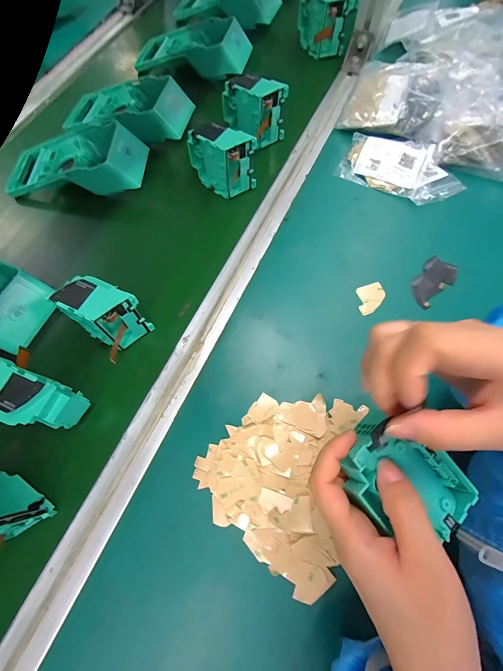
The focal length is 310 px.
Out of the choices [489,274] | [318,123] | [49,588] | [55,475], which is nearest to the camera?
[49,588]

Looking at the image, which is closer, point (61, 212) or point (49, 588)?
point (49, 588)

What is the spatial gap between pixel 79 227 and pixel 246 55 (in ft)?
1.262

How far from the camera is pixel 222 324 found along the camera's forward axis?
34.9 centimetres

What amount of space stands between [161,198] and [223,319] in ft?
0.740

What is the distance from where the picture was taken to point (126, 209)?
43.6 cm

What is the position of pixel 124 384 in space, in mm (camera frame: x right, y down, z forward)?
(-141, 54, 338)

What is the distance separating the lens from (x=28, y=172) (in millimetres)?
419

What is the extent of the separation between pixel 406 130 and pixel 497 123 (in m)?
0.105

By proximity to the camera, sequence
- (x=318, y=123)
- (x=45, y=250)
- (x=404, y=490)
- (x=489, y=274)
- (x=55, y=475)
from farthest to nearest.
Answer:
(x=318, y=123) → (x=45, y=250) → (x=489, y=274) → (x=55, y=475) → (x=404, y=490)

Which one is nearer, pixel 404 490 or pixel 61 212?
pixel 404 490

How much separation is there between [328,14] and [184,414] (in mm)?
631

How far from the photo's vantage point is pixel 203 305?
1.171ft

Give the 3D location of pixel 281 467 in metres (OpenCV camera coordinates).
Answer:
(0.027, 0.121, 0.280)

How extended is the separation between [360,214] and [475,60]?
1.071 ft

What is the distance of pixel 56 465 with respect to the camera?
298 millimetres

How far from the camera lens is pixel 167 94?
421 millimetres

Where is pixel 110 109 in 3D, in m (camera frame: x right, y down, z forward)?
(-0.212, -0.341, 0.460)

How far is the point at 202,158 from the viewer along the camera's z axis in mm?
389

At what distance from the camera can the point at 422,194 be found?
1.300 ft

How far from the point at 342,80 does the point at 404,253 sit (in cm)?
33.6

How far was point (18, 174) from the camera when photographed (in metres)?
0.419

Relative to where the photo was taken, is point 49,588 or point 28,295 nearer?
point 49,588
